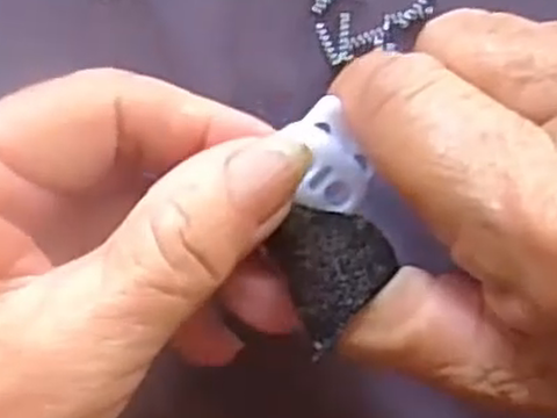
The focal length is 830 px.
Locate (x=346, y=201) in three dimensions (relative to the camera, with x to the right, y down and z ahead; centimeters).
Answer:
(1.3, -0.2, 16.7)

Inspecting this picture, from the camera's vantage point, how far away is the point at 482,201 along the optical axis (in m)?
0.129

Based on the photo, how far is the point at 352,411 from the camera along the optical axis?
239mm

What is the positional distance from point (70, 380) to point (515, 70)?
0.091 metres

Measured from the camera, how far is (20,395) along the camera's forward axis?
5.42 inches

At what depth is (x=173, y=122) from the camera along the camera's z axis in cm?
16.0

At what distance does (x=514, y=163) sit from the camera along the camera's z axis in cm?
12.9

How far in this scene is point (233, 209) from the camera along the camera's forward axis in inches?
5.82

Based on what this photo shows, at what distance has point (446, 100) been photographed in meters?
0.140

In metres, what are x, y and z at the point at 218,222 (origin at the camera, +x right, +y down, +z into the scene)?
(-0.011, 0.002, 0.146)

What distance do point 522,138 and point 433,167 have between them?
15mm

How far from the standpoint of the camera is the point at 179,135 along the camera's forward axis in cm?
16.0

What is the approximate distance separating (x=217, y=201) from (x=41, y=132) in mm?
35

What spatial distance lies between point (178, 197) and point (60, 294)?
0.086 ft

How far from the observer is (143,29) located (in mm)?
204

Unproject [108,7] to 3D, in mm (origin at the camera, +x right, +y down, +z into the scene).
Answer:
(-43, -51, 202)

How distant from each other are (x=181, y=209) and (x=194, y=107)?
2.6 cm
